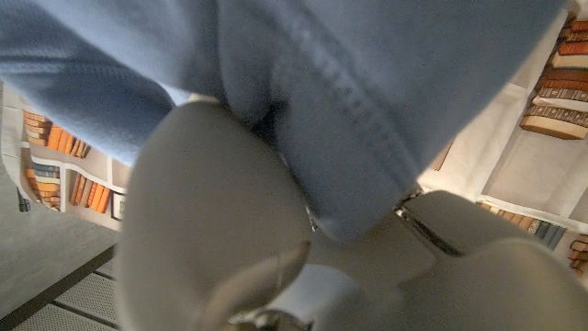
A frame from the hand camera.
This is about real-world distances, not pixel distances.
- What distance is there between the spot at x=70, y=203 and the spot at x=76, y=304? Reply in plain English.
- Roughly 764 mm in a straight line.
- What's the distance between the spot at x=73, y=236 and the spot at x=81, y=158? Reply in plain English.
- 882 mm
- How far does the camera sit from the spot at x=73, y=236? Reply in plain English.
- The camera is 1140 mm from the spot at x=73, y=236.
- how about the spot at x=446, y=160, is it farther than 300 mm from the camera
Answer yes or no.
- yes
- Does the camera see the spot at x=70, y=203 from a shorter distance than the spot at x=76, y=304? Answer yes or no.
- yes
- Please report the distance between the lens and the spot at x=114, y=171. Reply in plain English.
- It's about 586 mm away.
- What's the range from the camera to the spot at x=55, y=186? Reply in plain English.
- That's 639 mm.
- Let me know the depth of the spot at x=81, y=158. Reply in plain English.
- Looks like 605 mm.
